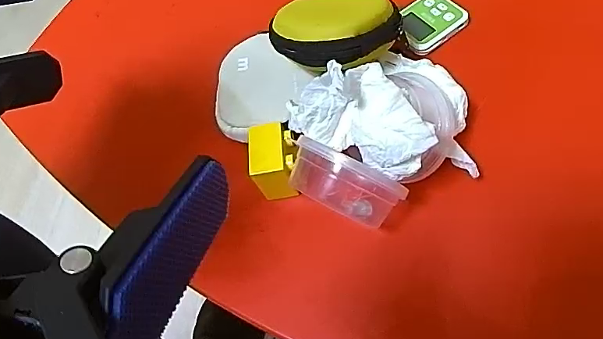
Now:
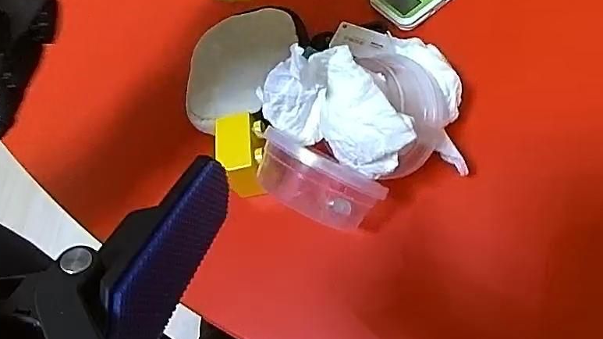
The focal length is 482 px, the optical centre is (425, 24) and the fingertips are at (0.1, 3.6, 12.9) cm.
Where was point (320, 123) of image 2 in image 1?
[350, 131]
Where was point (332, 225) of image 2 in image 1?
[357, 222]
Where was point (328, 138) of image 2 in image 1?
[358, 144]
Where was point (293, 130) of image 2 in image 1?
[323, 138]
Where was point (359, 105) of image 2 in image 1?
[389, 114]
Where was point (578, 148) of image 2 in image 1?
[574, 161]
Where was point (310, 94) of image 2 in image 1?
[341, 106]
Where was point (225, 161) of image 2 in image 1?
[258, 164]
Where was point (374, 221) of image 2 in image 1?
[393, 220]
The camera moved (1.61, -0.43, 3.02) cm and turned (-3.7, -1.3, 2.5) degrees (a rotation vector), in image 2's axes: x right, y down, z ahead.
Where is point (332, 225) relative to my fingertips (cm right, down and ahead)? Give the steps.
Same point in image 1: (357, 222)
Lens distortion: too large to triangulate
Estimated depth ≈ 18.5 cm
Right of the camera ≈ -3.8 cm
Down from the camera ≈ 8.3 cm
Offset = (right, down, depth) - fingertips = (-3.8, 8.3, 18.5) - (0.1, 3.6, 12.9) = (-3.9, 4.7, 5.6) cm
Between the fingers? no
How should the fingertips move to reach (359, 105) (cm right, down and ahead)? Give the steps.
Same point in image 1: (389, 114)
Lens distortion: small
Without the rotation = (389, 114) rotated by (3.7, 1.3, -2.5) degrees = (404, 83)
Disparity in x = 404 - 359 = 45 px
Pixels from centre = 404 - 425 = -21 px
Depth = (focal length × move right - pixels from centre × move ahead) / disparity = (482 × 1.61 - (-21) × 3.02) / 45 = (776.02 - (-63.42)) / 45 = 839.44 / 45 = 18.7 cm
Right of the camera = (x - centre x) × depth / focal length = (359 - 425) × 18.7 / 482 = -2.6 cm
Down from the camera = (y - centre y) × depth / focal length = (105 - 24) × 18.7 / 482 = 3.1 cm
Offset = (right, down, depth) - fingertips = (-2.6, 3.1, 18.7) - (0.1, 3.6, 12.9) = (-2.7, -0.5, 5.8) cm
Between the fingers? no
